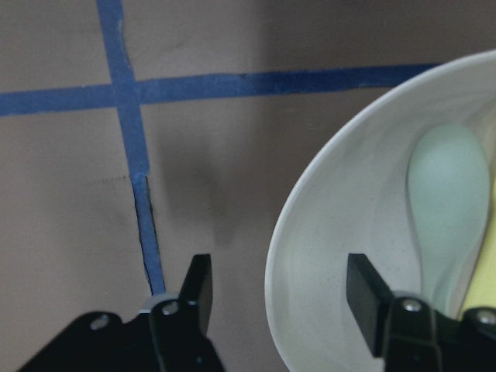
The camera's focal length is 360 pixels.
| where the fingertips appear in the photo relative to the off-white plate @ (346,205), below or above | below |
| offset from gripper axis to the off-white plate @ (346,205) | 3.2 cm right; 2.5 cm up |
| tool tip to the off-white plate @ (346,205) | 4.5 cm |
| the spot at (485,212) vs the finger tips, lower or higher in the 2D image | higher |
